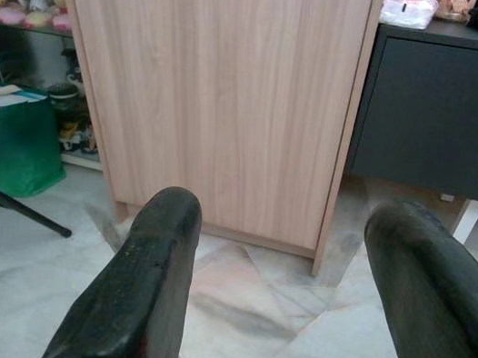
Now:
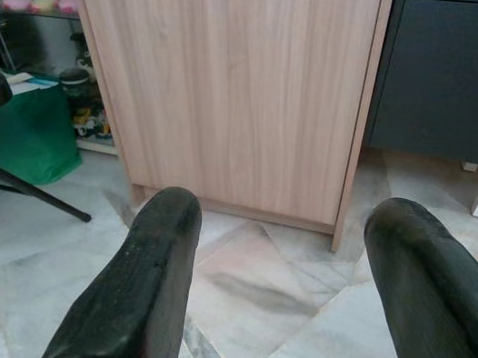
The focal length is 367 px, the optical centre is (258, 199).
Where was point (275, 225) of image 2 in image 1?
[257, 248]
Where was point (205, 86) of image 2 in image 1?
[194, 109]
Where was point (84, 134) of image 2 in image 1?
[69, 148]
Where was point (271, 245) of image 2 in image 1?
[252, 267]
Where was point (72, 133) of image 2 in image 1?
[57, 146]
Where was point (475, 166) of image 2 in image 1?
[452, 197]
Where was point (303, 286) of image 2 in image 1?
[283, 310]
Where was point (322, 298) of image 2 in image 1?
[300, 322]
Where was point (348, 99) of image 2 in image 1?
[331, 129]
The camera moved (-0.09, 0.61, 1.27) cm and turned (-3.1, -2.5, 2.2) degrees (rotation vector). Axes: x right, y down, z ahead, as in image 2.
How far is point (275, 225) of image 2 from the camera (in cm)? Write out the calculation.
In image 1: (257, 248)
Lens distortion: small
Corrected for the turn = (257, 248) rotated by (3.1, 2.5, -2.2) degrees = (274, 228)
Disparity in y = 228 − 225 = 3 px, too small to triangulate
Depth by eye ≈ 99.1 cm
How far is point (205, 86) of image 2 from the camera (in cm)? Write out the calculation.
In image 1: (194, 109)
Lens distortion: small
Corrected for the turn = (194, 109) rotated by (3.1, 2.5, -2.2) degrees = (206, 91)
Disparity in y = 91 − 86 = 5 px, too small to triangulate
Depth by eye ≈ 73.7 cm
